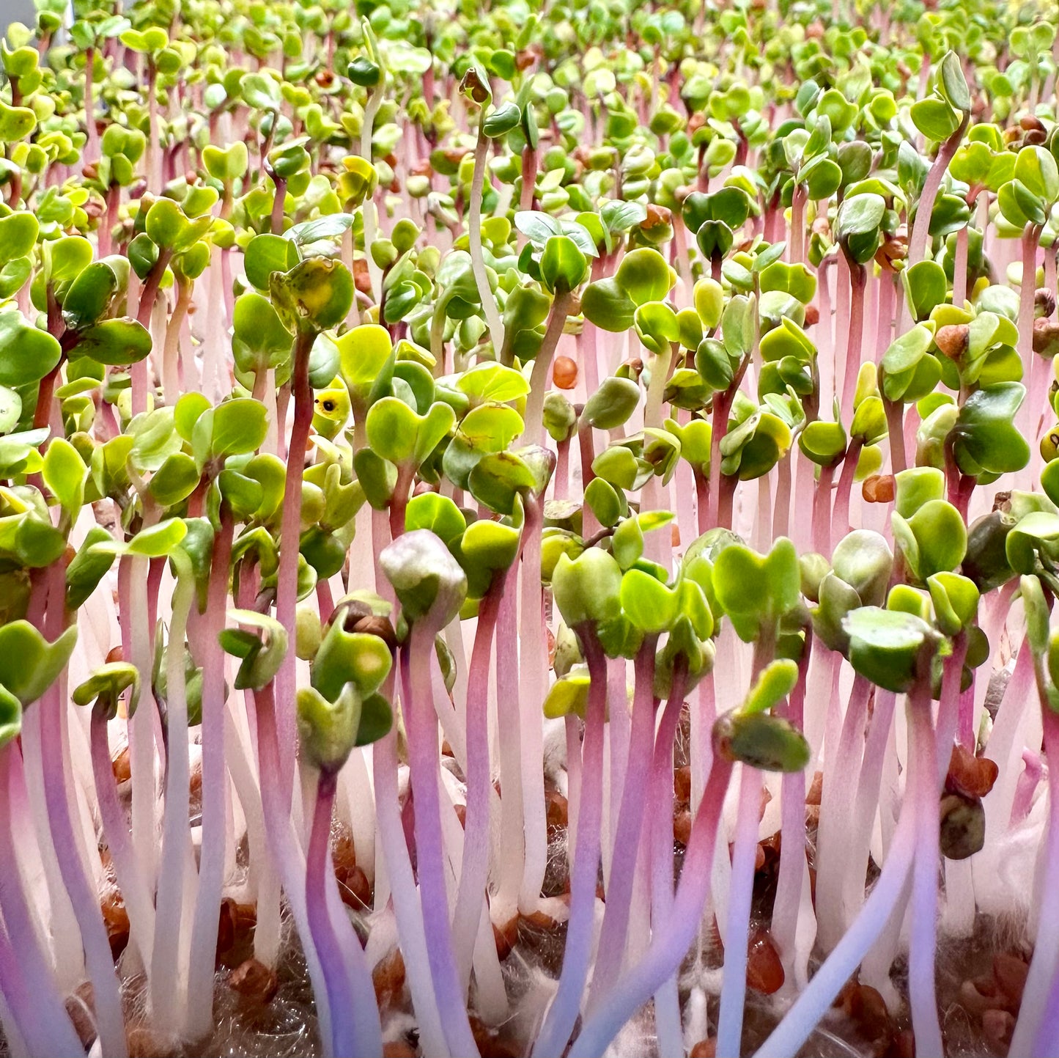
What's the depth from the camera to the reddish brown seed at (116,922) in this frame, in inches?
3.0
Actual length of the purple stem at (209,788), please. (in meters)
0.024
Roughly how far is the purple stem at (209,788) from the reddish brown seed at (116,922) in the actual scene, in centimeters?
1.1
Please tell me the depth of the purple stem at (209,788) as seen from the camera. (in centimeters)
7.0
